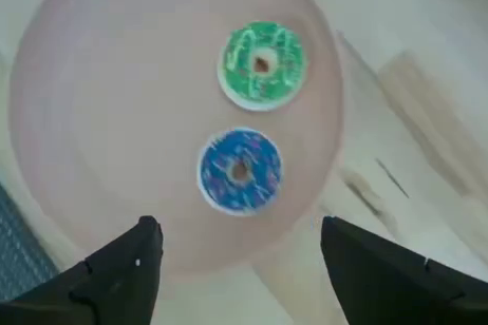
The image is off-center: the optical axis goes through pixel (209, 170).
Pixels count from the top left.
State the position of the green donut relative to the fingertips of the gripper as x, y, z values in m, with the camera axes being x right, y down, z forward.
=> [0.019, -0.079, 0.079]
